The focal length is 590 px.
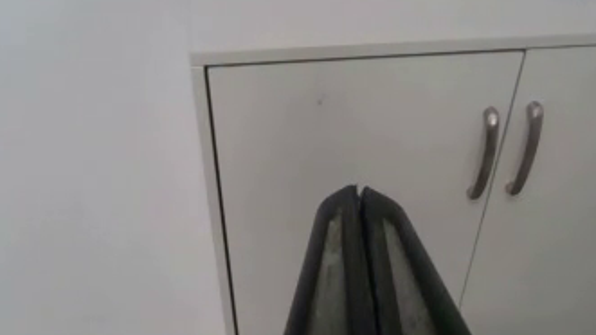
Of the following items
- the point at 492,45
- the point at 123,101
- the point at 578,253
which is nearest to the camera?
the point at 492,45

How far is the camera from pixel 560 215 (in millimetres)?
572

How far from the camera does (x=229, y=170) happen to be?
0.477 m

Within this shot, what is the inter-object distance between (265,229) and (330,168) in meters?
0.082

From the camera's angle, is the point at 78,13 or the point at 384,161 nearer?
the point at 384,161

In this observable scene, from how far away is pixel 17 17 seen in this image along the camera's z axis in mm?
684

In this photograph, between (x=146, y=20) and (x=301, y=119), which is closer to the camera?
(x=301, y=119)

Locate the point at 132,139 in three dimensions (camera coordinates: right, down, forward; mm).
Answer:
(-217, -35, 782)

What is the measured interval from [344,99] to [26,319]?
29.15 inches

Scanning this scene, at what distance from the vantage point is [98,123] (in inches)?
30.13

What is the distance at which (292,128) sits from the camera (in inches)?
18.37

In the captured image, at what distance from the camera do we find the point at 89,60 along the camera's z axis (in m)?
0.720

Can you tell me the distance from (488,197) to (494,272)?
0.359 ft

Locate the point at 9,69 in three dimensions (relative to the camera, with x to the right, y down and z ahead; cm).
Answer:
(-34.0, -11.4, 71.4)

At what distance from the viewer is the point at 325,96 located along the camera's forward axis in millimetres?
457

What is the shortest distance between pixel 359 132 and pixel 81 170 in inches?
18.37

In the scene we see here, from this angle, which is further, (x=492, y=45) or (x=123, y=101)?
(x=123, y=101)

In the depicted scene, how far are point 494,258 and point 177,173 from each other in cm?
44.1

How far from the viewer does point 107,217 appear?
0.847m

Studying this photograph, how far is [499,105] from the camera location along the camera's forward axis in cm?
48.9

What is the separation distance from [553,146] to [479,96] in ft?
0.326

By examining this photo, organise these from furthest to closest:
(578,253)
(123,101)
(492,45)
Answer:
(123,101)
(578,253)
(492,45)

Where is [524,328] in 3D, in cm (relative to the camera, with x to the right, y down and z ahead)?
(27.0, 19.2, 67.5)
